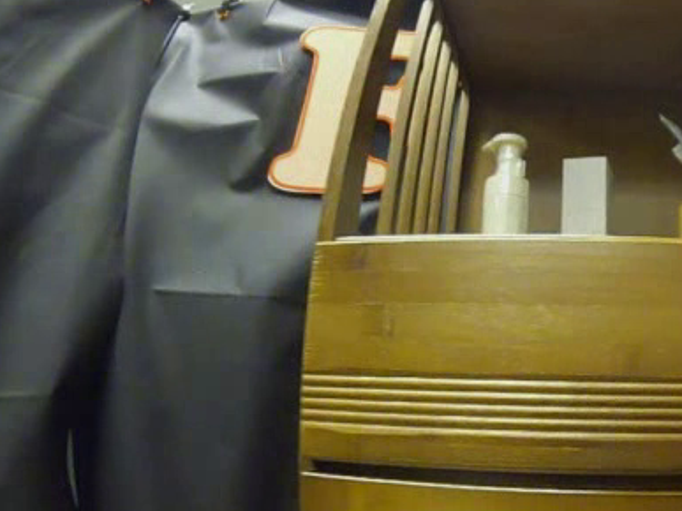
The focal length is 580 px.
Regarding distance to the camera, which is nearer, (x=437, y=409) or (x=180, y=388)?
(x=437, y=409)

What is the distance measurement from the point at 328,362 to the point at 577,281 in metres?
0.14

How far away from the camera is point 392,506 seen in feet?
0.88

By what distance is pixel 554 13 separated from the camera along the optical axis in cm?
55.7

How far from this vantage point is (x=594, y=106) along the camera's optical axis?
656 millimetres

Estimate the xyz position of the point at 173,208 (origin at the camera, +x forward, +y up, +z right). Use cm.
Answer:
(74.1, 7.7, -22.9)

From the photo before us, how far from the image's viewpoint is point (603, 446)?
0.23 meters

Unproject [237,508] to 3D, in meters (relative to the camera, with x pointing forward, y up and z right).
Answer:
(0.618, -0.327, -0.148)

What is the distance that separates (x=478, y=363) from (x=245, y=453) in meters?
0.46

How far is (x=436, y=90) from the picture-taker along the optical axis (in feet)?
1.99

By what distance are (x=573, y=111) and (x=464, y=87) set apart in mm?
148

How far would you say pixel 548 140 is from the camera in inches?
26.18

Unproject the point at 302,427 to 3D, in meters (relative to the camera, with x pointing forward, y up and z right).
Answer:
(0.299, -0.104, -0.025)

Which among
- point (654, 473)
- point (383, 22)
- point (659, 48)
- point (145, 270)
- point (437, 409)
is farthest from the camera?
point (145, 270)

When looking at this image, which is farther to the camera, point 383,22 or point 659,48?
point 659,48

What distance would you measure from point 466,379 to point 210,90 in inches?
29.22

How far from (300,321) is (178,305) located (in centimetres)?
15.7

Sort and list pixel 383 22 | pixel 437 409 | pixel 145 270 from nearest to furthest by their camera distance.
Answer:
1. pixel 437 409
2. pixel 383 22
3. pixel 145 270

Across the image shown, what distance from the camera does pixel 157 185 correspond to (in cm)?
74.8

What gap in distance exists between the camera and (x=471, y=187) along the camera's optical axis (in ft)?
2.27

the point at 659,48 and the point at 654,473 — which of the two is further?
the point at 659,48

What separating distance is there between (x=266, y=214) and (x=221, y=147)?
0.482 feet

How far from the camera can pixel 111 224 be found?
0.69 m
